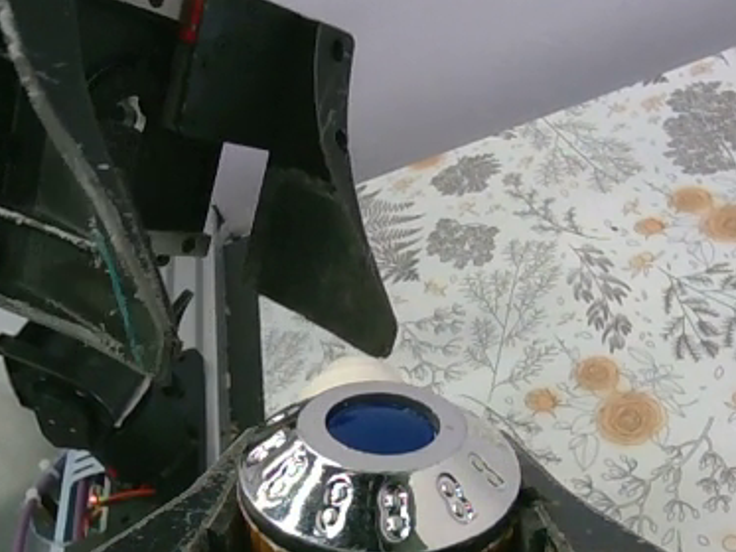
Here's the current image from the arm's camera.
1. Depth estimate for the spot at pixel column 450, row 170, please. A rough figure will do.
The camera is 0.70 m from the spot at pixel column 450, row 170.
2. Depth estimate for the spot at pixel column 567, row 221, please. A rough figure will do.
The camera is 0.60 m from the spot at pixel column 567, row 221.
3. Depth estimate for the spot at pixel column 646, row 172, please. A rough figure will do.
The camera is 0.61 m from the spot at pixel column 646, row 172.
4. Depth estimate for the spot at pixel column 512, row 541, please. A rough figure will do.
The camera is 0.10 m from the spot at pixel column 512, row 541.
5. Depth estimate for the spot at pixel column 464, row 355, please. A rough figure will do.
The camera is 0.53 m from the spot at pixel column 464, row 355.
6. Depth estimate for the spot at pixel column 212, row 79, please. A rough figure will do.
The camera is 0.27 m from the spot at pixel column 212, row 79.
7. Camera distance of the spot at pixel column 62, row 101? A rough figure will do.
The spot at pixel column 62, row 101 sits about 0.19 m away.
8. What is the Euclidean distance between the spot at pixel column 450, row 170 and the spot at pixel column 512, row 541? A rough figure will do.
About 0.62 m.
